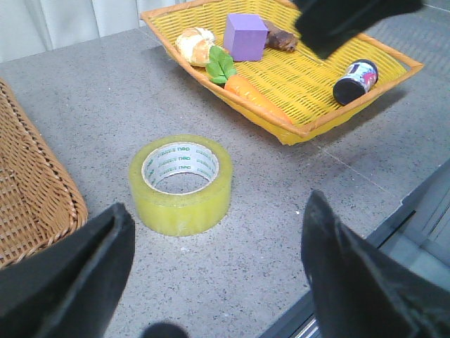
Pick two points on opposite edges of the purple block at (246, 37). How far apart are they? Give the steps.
Real size ~ 7.8 cm
Edge pixels: (223, 36), (266, 38)
Apparent size = sqrt((266 - 223)**2 + (38 - 36)**2) = 43 px
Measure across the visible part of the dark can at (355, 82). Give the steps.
Real size ~ 8.4 cm
Edge pixels: (339, 102), (372, 62)
Apparent size = sqrt((372 - 339)**2 + (102 - 62)**2) = 52 px
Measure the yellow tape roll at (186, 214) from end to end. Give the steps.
Real size ~ 11.7 cm
Edge pixels: (180, 135), (180, 235)
Apparent size = 235 - 135 = 100 px
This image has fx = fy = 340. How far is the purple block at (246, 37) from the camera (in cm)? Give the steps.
Depth = focal length * real size / apparent size = 340 * 7.8 / 43 = 61.7 cm
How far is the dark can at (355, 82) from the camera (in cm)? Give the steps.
Depth = focal length * real size / apparent size = 340 * 8.4 / 52 = 54.9 cm
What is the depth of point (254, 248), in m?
0.35
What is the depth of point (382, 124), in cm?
51.2
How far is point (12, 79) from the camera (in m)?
0.59
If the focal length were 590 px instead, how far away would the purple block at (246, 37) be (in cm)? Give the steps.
Depth = focal length * real size / apparent size = 590 * 7.8 / 43 = 107.0 cm
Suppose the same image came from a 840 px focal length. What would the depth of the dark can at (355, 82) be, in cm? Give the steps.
Depth = focal length * real size / apparent size = 840 * 8.4 / 52 = 135.7 cm
